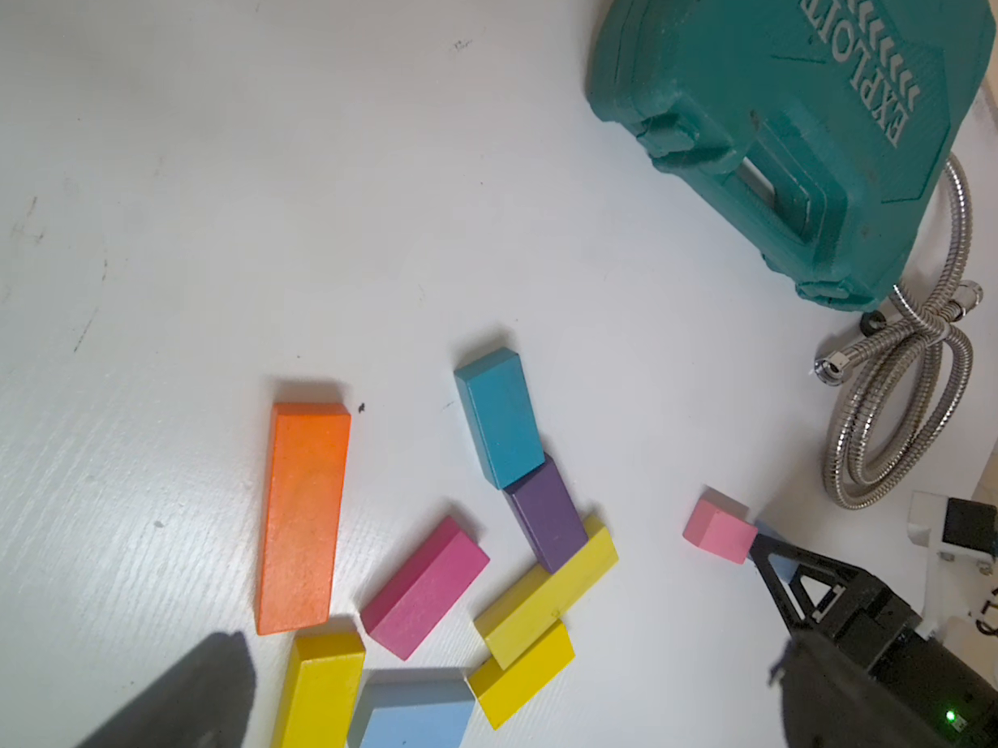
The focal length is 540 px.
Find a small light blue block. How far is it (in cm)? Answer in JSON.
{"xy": [412, 719], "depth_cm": 27.2}
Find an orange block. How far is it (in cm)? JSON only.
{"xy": [309, 445], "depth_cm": 21.5}
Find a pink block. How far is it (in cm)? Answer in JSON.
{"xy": [433, 577], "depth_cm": 26.1}
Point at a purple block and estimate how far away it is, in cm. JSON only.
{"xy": [542, 500], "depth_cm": 28.8}
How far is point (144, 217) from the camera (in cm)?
18.2
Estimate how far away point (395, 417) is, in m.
0.24
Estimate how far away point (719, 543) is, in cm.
37.8
